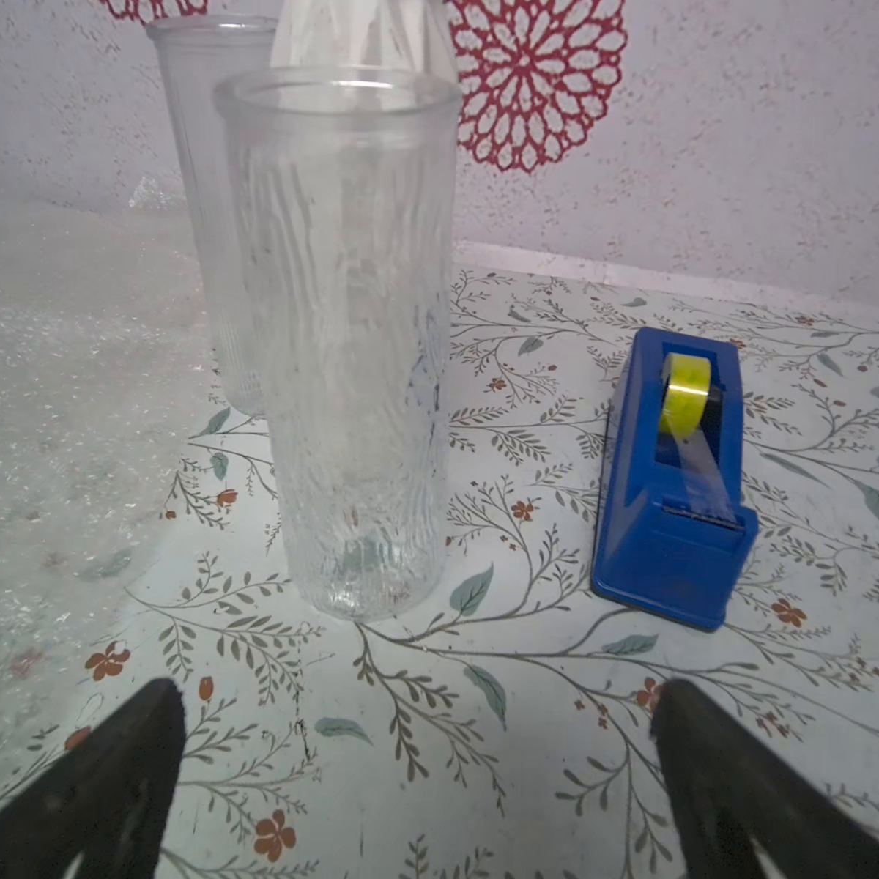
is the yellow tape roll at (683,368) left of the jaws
No.
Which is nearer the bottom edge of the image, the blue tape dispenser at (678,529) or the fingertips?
The fingertips.
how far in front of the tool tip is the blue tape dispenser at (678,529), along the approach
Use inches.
4.3 in.
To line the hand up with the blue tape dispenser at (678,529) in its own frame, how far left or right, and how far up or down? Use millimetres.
109 mm right, then 41 mm down.
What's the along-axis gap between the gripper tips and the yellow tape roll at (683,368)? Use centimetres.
18.2 cm.
